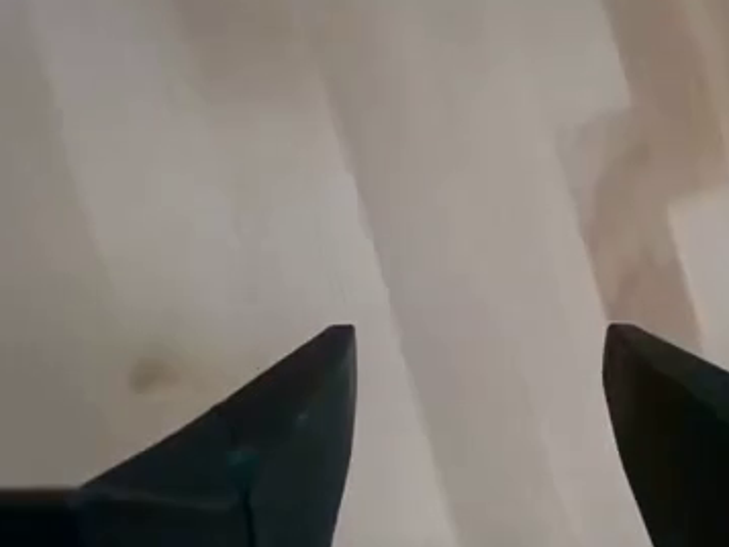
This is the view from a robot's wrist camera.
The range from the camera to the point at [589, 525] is 27.4 cm.
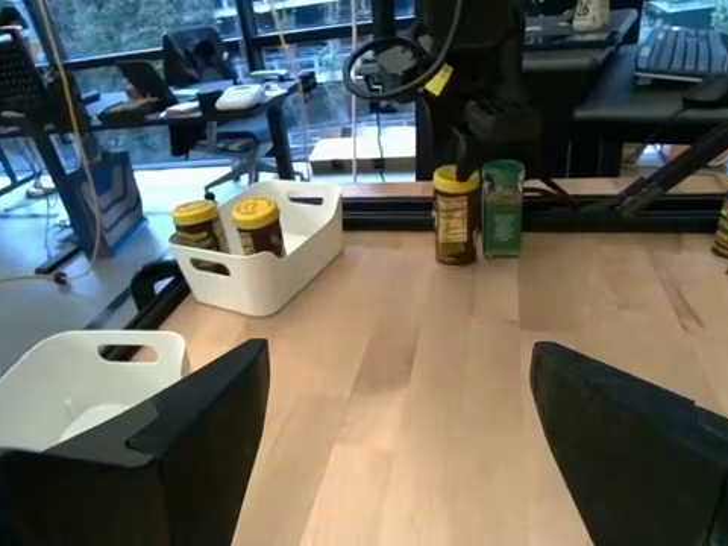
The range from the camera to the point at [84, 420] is 41.8 cm.
